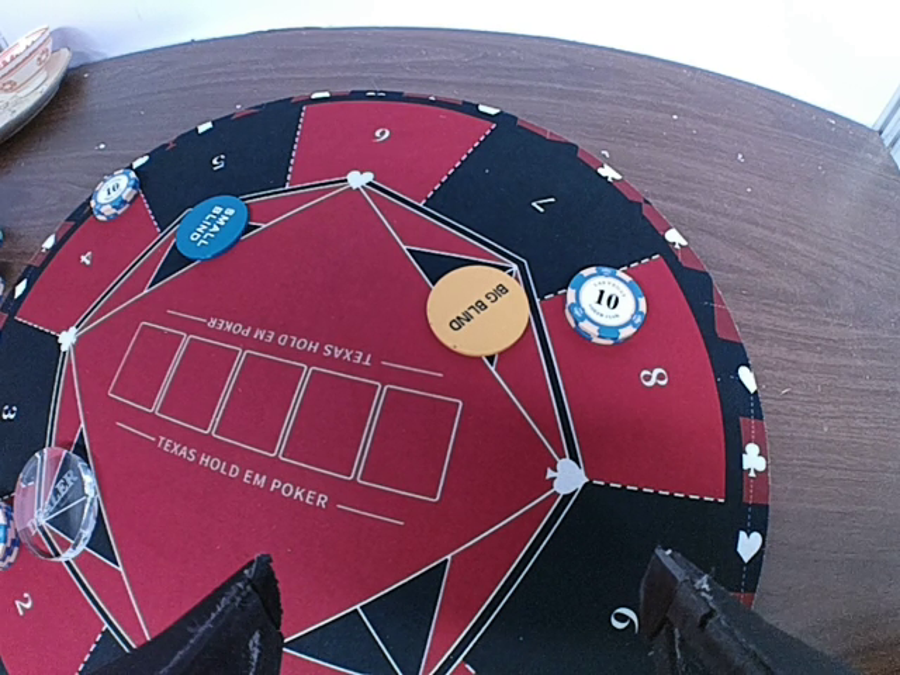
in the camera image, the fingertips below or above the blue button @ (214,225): below
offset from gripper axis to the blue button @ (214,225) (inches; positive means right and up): [-5.8, 1.7]
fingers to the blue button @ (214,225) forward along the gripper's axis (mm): 197
